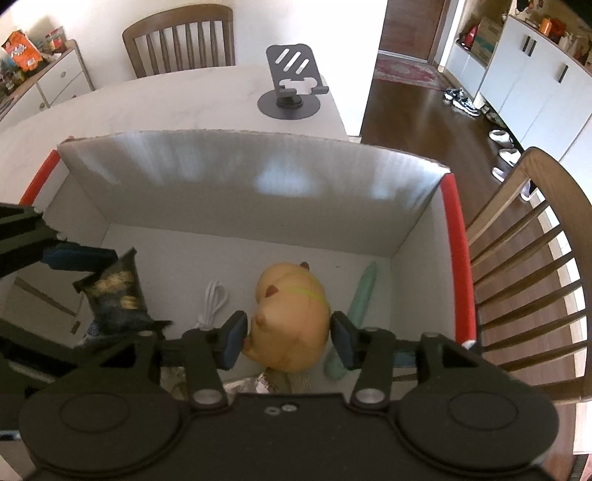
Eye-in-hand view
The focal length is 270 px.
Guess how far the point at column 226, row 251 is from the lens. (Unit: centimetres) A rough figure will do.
22 centimetres
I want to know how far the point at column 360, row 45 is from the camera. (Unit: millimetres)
840 millimetres
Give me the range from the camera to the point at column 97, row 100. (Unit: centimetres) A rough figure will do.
36 centimetres
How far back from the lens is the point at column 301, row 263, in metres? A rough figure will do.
0.21 metres
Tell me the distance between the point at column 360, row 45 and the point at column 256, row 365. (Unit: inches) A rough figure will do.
46 inches
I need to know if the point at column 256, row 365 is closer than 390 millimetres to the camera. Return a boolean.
true
